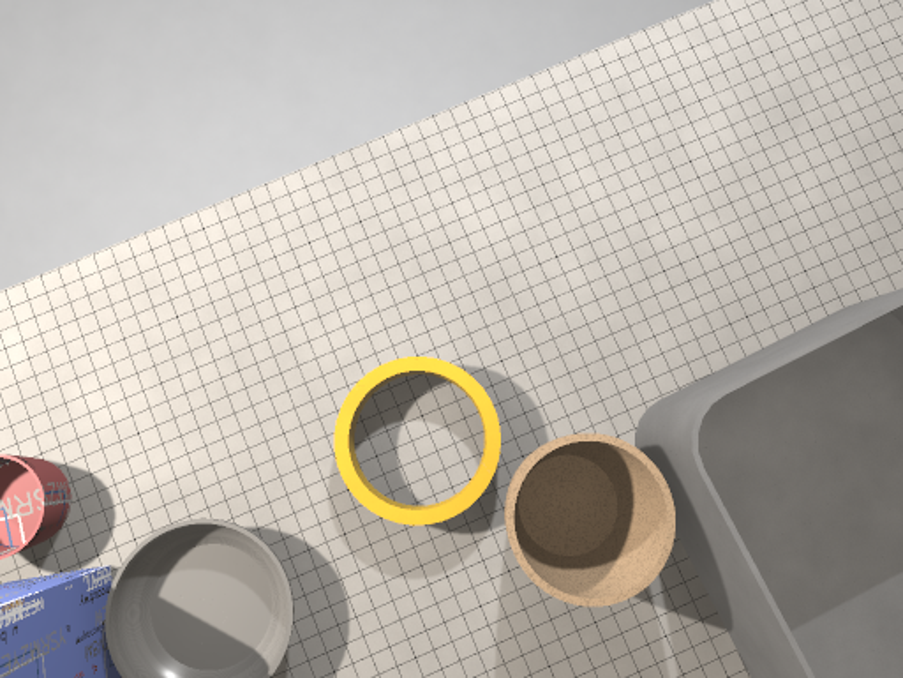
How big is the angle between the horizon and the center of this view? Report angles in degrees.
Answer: About 82°
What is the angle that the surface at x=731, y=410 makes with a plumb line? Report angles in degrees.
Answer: About 90°
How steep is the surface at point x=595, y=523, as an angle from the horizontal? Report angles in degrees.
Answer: About 0°
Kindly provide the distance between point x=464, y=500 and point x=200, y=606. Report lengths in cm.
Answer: About 16 cm
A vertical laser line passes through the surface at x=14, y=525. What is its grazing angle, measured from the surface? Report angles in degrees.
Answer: About 90°
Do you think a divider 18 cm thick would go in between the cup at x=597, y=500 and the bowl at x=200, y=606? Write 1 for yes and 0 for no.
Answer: 0
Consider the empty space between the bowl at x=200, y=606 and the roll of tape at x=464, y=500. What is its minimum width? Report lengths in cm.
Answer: About 5 cm
